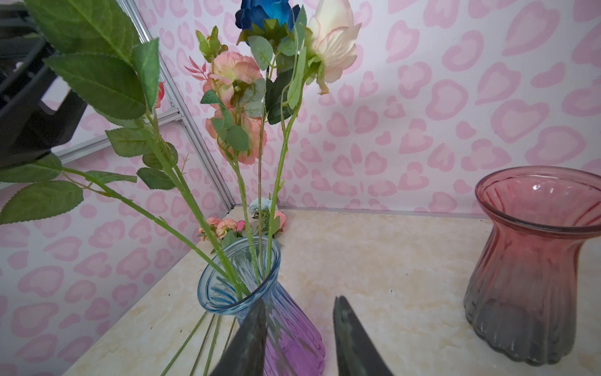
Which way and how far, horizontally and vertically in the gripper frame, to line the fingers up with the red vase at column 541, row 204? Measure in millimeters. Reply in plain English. Aligning the claw with the red vase at column 541, row 204 in the end effector's frame takes 263 mm right and 27 mm down.
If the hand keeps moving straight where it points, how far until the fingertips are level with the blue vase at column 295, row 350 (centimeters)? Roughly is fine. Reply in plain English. Along the tool axis, the blue vase at column 295, row 350 sits beyond the tool tip by 10 cm.
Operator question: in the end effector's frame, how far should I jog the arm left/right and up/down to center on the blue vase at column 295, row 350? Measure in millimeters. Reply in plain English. In gripper coordinates, pointing the fingers straight at the blue vase at column 295, row 350 calls for a shift of 2 mm left and 219 mm down.
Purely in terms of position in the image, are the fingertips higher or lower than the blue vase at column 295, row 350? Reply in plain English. In the image, the fingertips appear higher than the blue vase at column 295, row 350.
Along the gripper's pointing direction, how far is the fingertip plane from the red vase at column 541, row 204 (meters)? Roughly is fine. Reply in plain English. Moving straight along its axis, the tool tip reaches the level of the red vase at column 541, row 204 after 0.13 m.
